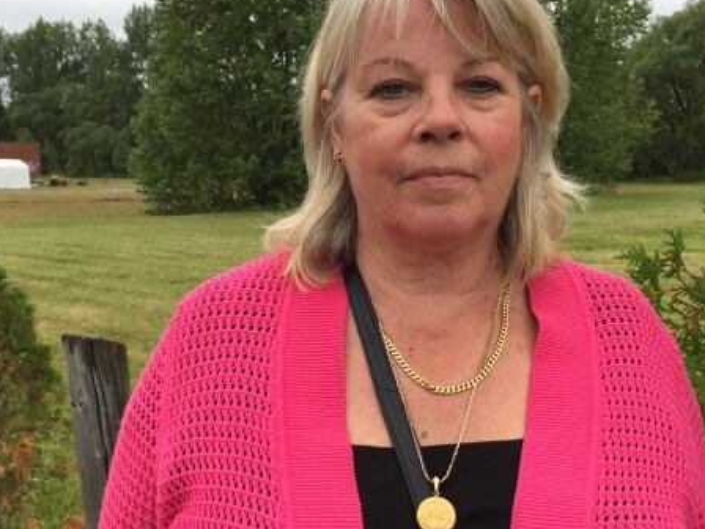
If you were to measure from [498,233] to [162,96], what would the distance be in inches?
1265

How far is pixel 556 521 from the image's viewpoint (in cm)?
162

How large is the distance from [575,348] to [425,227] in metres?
0.38

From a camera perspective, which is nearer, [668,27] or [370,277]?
[370,277]

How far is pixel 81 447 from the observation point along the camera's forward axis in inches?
125

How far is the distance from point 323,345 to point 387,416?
19 cm

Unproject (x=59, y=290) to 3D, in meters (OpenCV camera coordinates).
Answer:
(-4.32, 0.38, 13.80)

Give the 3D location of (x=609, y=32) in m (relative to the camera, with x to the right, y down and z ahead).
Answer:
(9.83, -8.87, 35.65)

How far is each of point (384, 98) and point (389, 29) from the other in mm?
128

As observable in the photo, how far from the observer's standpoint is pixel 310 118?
2050mm

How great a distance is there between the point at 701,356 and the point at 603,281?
34 centimetres

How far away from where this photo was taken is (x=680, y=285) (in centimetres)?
216

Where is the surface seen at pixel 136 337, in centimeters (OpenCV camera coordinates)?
(-239, 81, 1036)

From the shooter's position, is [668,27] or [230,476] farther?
[668,27]

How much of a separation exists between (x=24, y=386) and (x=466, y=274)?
5.00m

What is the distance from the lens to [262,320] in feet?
6.13

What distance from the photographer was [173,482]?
1.77 metres

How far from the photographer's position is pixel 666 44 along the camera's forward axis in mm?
51140

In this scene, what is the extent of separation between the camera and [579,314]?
6.21 feet

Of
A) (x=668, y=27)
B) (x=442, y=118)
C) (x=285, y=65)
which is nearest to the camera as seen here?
(x=442, y=118)

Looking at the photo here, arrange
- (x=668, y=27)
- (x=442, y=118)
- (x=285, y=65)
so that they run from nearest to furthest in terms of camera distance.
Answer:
(x=442, y=118)
(x=285, y=65)
(x=668, y=27)

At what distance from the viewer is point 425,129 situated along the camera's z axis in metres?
1.71
